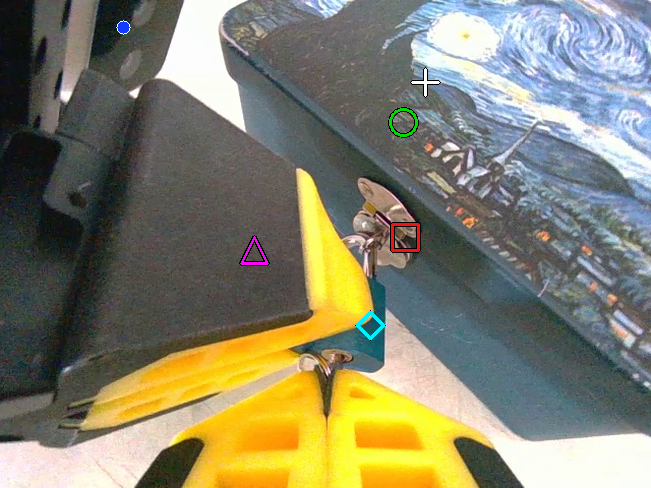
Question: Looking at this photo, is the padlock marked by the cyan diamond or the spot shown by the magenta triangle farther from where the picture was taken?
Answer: the padlock marked by the cyan diamond

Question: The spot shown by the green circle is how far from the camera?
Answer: 11.1 centimetres

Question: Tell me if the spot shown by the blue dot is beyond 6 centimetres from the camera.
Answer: yep

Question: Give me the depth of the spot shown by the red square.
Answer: 11.7 centimetres

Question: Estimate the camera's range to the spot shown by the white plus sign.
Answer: 11.8 centimetres

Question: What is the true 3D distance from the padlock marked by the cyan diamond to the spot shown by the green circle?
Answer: 5.6 centimetres

